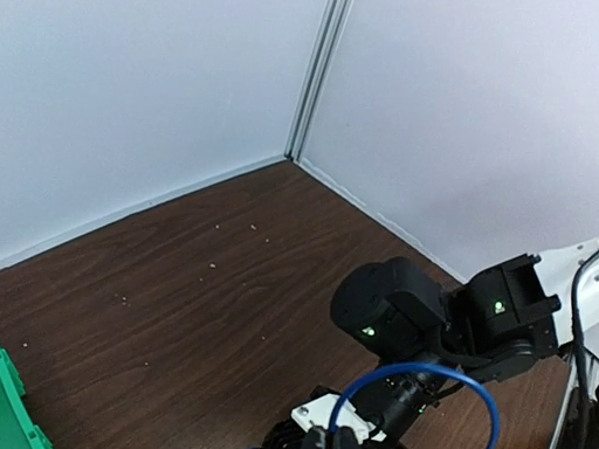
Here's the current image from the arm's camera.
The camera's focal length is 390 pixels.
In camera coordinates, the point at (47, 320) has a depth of 0.410 m.
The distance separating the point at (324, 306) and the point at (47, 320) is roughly 0.373 m.
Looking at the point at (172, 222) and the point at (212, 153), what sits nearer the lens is the point at (172, 222).
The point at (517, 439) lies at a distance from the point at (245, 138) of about 0.699 m.
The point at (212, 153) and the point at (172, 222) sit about 0.173 m from each other.
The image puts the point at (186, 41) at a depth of 0.522 m.
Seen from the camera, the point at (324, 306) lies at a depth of 0.544 m.
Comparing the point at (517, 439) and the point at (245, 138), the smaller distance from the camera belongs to the point at (517, 439).
